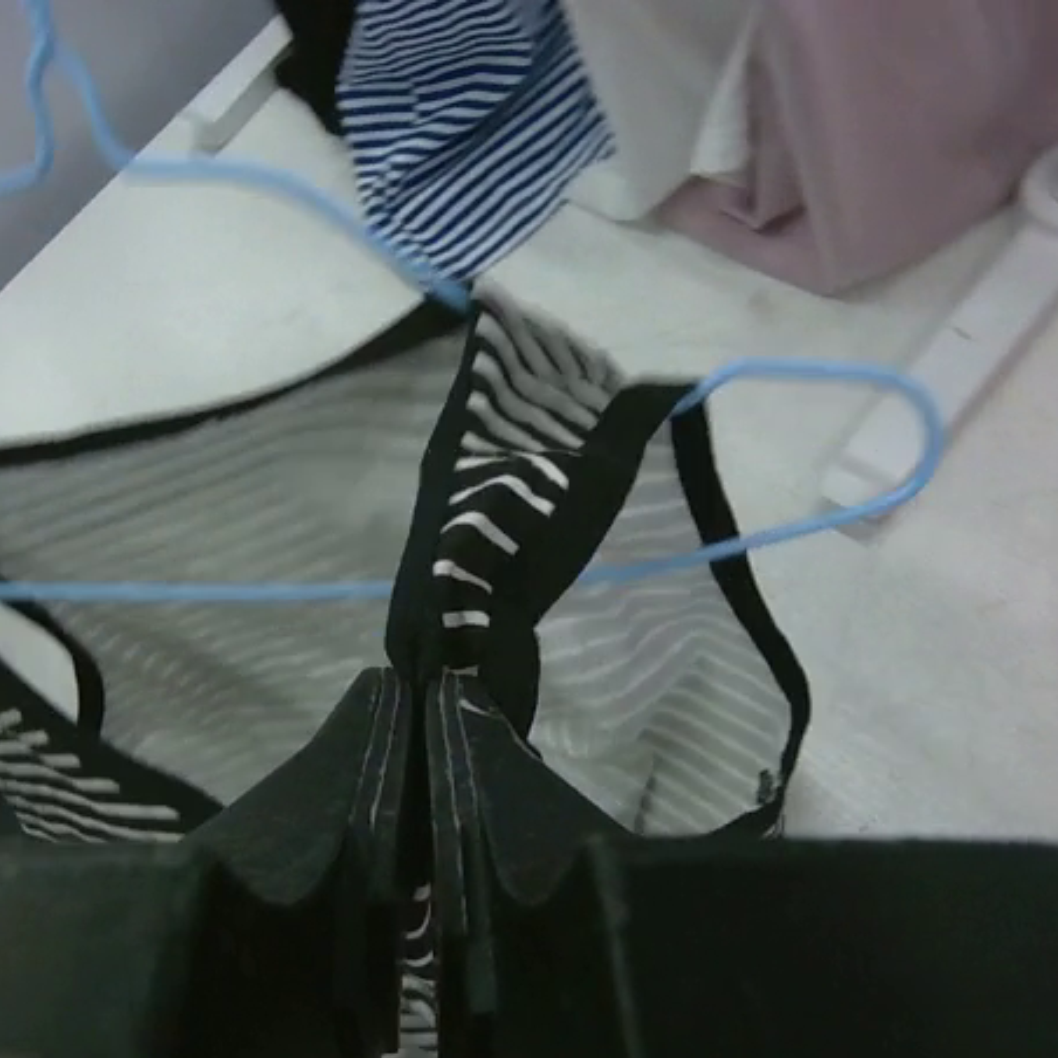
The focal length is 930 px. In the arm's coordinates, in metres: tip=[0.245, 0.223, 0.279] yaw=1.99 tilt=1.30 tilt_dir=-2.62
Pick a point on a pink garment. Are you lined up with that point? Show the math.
Pink garment: pixel (904, 115)
Where the gripper would land if it went straight down: (634, 854)
Error right in the image ≈ 0.144 m
Error up in the image ≈ 0.261 m
Image right, in the arm's axes = (cos(yaw), sin(yaw)) = (cos(1.99), sin(1.99)) = (-0.407, 0.913)
Image up, in the arm's axes = (-sin(yaw), cos(yaw)) = (-0.913, -0.407)
Move = error right × image right + error up × image up = 0.144 × (-0.407, 0.913) + 0.261 × (-0.913, -0.407) = (-0.297, 0.025) m
Target = tip + move = (0.245, 0.223) + (-0.297, 0.025) = (-0.052, 0.248) m
Distance to move = √((-0.297)² + 0.025²) = 0.298 m
Lined up (within 0.02 m)? 0.298 ≥ 0.02, so no
